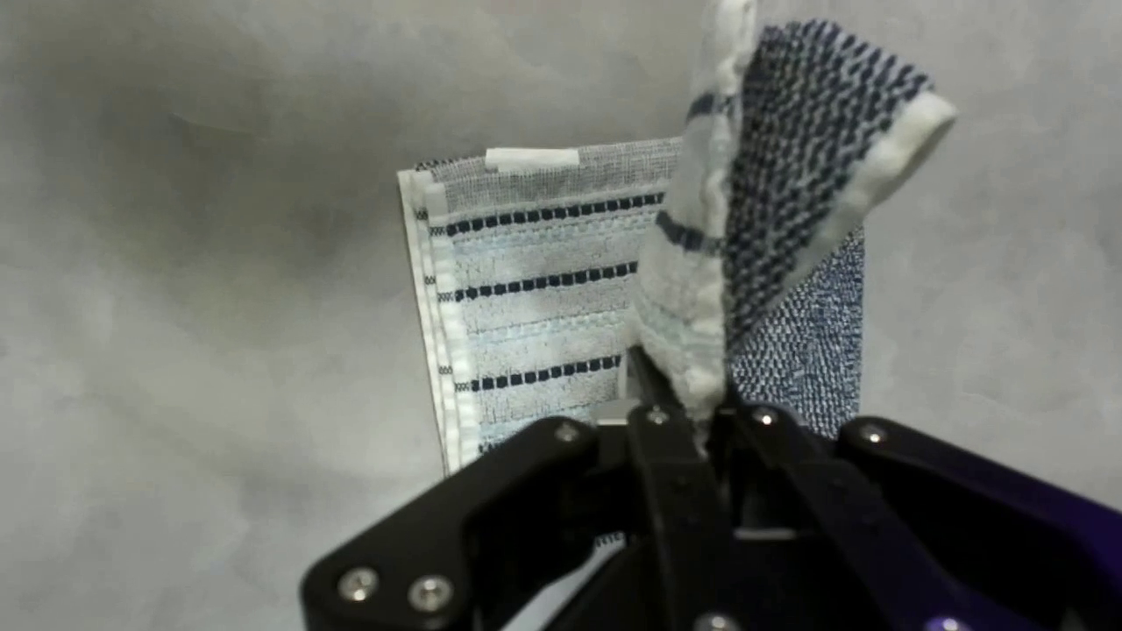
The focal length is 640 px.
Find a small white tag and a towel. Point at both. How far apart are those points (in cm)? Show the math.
Small white tag: pixel (504, 159), depth ≈ 27.3 cm
Towel: pixel (820, 119), depth ≈ 12.4 cm
Gap across the image ≈ 8.0 cm
Depth gap = 27.3 - 12.4 = 14.9 cm
Straight-line distance = √(gap across the image² + depth gap²) = √(8.0² + 14.9²) = 16.9 cm
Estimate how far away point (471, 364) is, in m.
0.27
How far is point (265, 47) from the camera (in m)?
0.25
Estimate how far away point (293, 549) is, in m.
0.27
